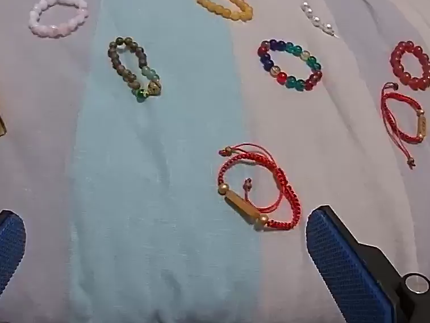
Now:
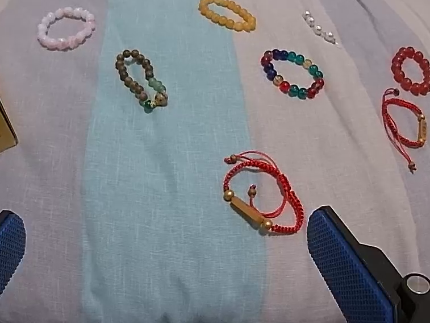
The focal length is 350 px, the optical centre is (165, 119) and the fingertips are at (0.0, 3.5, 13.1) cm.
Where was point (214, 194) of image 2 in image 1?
[207, 187]
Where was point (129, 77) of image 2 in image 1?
[121, 65]
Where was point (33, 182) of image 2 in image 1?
[21, 171]
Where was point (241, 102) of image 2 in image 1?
[237, 92]
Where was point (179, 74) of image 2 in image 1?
[173, 63]
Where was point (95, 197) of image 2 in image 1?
[85, 187]
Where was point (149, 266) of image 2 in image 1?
[139, 260]
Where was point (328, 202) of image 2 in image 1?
[327, 201]
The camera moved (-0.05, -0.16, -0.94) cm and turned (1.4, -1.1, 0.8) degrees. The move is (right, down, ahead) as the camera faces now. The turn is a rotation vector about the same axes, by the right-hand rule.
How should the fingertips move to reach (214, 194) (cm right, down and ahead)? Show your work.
In image 1: (207, 187)
Lens distortion: small
With the camera's turn undone = (207, 187) rotated by (-1.4, 1.1, -0.8) degrees = (215, 195)
Disparity in x = 215 - 214 = 1 px, too small to triangulate
Depth ≈ 26.0 cm
Right of the camera = (x - centre x) · depth / focal length = (214 - 165) · 26.0 / 350 = 3.6 cm
Down from the camera = (y - centre y) · depth / focal length = (194 - 119) · 26.0 / 350 = 5.6 cm
From the fingertips = (right, down, depth) - fingertips = (3.6, 5.6, 26.0) - (0.0, 3.5, 13.1) = (3.6, 2.1, 12.9) cm
If I closed now, would that point be between the fingertips? no
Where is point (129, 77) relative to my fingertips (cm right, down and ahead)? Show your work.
In image 1: (121, 65)
Lens distortion: small
With the camera's turn undone = (121, 65) rotated by (-1.4, 1.1, -0.8) degrees = (127, 74)
Disparity in y = 74 - 77 = -3 px, too small to triangulate
Depth ≈ 32.6 cm
Right of the camera = (x - centre x) · depth / focal length = (129 - 165) · 32.6 / 350 = -3.4 cm
Down from the camera = (y - centre y) · depth / focal length = (77 - 119) · 32.6 / 350 = -3.9 cm
From the fingertips = (right, down, depth) - fingertips = (-3.4, -3.9, 32.6) - (0.0, 3.5, 13.1) = (-3.4, -7.4, 19.5) cm
If I closed now, would that point be between the fingertips? no
